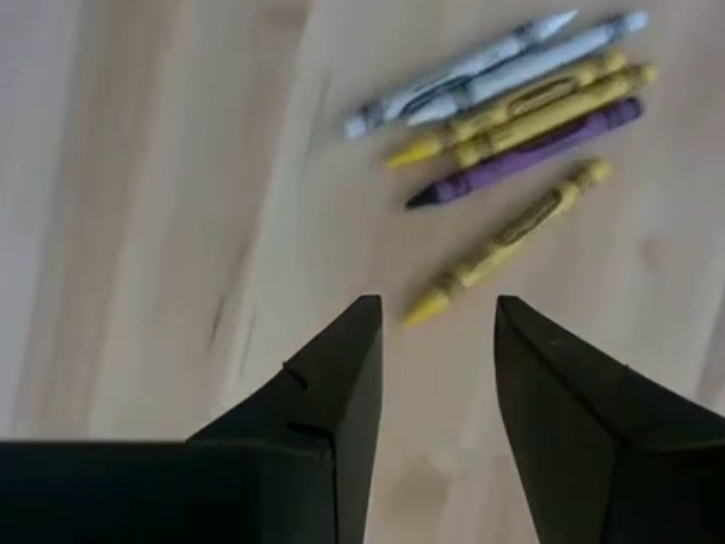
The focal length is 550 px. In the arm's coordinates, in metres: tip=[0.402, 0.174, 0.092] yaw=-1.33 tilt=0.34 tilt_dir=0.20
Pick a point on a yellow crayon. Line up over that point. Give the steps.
Yellow crayon: pixel (474, 266)
Where the gripper would land: (423, 282)
Offset right in the image ≈ 0.018 m
Offset up in the image ≈ 0.006 m
Image right, in the arm's axes = (cos(yaw), sin(yaw)) = (cos(-1.33), sin(-1.33)) = (0.238, -0.971)
Image up, in the arm's axes = (-sin(yaw), cos(yaw)) = (0.971, 0.238)
Move = offset right × image right + offset up × image up = 0.018 × (0.238, -0.971) + 0.006 × (0.971, 0.238) = (0.010, -0.016) m
New position = tip + move = (0.402, 0.174) + (0.010, -0.016) = (0.412, 0.158) m
Distance to move = √(0.010² + (-0.016)²) = 0.019 m
Lined up before the move (within 0.02 m)? 0.019 < 0.02, so yes
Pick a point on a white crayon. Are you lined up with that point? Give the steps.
White crayon: pixel (394, 104)
Where the gripper would land: (423, 282)
Offset right in the image ≈ -0.012 m
Offset up in the image ≈ 0.062 m
Image right, in the arm's axes = (cos(yaw), sin(yaw)) = (cos(-1.33), sin(-1.33)) = (0.238, -0.971)
Image up, in the arm's axes = (-sin(yaw), cos(yaw)) = (0.971, 0.238)
Move = offset right × image right + offset up × image up = -0.012 × (0.238, -0.971) + 0.062 × (0.971, 0.238) = (0.057, 0.026) m
New position = tip + move = (0.402, 0.174) + (0.057, 0.026) = (0.459, 0.200) m
Distance to move = √(0.057² + 0.026²) = 0.063 m
Lined up (within 0.02 m)? 0.063 ≥ 0.02, so no
